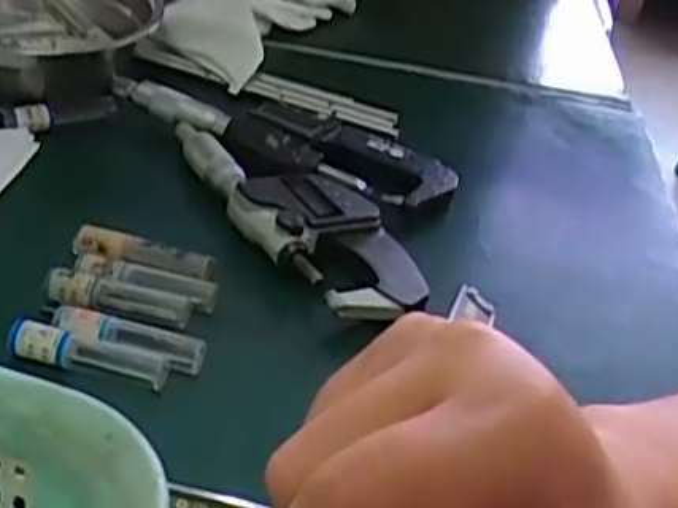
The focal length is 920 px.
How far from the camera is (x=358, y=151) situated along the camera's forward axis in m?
0.458

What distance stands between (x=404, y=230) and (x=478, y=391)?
272 millimetres

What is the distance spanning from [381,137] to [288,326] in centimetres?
14.3

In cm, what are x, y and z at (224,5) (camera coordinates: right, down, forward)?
(-6.3, -13.7, 50.7)

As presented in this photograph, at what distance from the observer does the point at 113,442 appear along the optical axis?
0.693 ft

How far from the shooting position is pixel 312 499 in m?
0.162

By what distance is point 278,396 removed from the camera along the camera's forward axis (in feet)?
1.147

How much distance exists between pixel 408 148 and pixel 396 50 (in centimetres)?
12.7

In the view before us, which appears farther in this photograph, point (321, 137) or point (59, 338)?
point (321, 137)

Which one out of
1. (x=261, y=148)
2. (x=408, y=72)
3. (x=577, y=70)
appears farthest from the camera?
(x=577, y=70)

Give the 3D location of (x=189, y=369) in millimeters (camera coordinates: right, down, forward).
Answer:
(-54, 42, 336)

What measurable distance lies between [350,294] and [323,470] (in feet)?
0.665

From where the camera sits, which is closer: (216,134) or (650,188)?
(216,134)

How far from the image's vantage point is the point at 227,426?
1.105 ft

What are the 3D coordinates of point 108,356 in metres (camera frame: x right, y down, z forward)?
(-0.083, 0.037, 0.332)

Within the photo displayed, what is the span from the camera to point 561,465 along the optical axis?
0.549ft

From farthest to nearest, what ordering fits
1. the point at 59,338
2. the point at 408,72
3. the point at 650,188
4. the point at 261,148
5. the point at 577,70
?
the point at 577,70 > the point at 408,72 > the point at 650,188 > the point at 261,148 > the point at 59,338

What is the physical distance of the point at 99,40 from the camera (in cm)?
48.4

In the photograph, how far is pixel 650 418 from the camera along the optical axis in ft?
0.827

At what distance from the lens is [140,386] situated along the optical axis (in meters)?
0.330

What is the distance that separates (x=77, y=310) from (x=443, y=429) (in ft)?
0.674

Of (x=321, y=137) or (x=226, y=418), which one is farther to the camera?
(x=321, y=137)

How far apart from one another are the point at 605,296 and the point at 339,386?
237 mm
